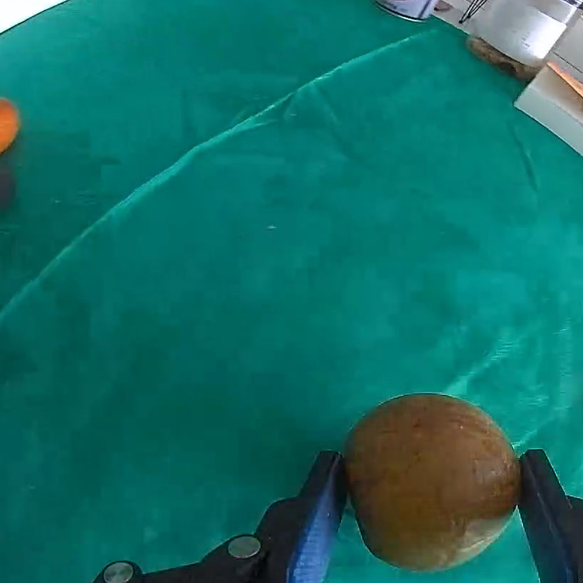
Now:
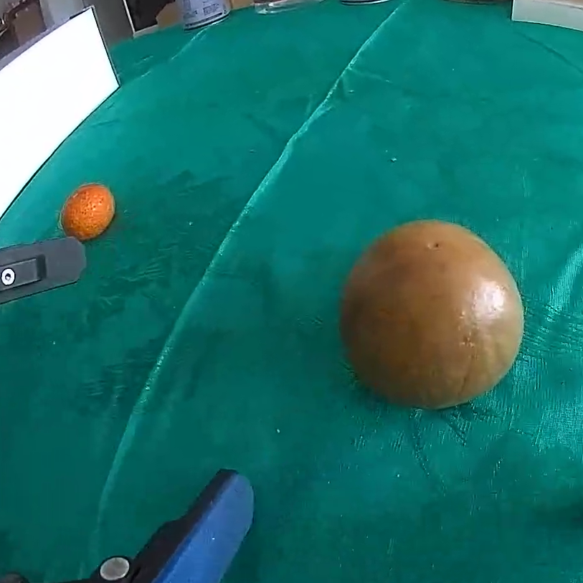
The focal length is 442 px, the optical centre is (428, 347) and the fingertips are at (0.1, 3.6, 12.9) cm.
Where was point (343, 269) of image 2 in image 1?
[147, 345]
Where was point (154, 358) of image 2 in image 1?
out of view
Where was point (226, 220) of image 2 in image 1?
[85, 218]
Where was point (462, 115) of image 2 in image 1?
[377, 202]
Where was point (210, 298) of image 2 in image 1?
[28, 308]
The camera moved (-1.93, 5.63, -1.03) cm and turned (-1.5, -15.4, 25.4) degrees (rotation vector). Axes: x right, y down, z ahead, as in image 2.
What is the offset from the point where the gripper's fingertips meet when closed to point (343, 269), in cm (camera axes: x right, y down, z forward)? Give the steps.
Match in image 1: (147, 345)
Lens distortion: too large to triangulate
Depth ≈ 15.6 cm
Right of the camera = (x - centre x) * depth / focal length = (343 - 428) * 15.6 / 442 = -3.0 cm
Down from the camera = (y - centre y) * depth / focal length = (269 - 347) * 15.6 / 442 = -2.8 cm
Offset = (right, down, depth) - fingertips = (-3.0, -2.8, 15.6) - (0.1, 3.6, 12.9) = (-3.1, -6.4, 2.7) cm
Is that point where the fingertips would close? no
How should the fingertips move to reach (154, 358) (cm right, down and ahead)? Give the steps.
Match in image 1: out of view, so can't triangulate
Depth ≈ 13.9 cm
Right of the camera ≈ -10.0 cm
Down from the camera ≈ 0.4 cm
Offset = (right, down, depth) - fingertips = (-10.0, 0.4, 13.9) - (0.1, 3.6, 12.9) = (-10.1, -3.2, 1.0) cm
Is that point where the fingertips would close? no
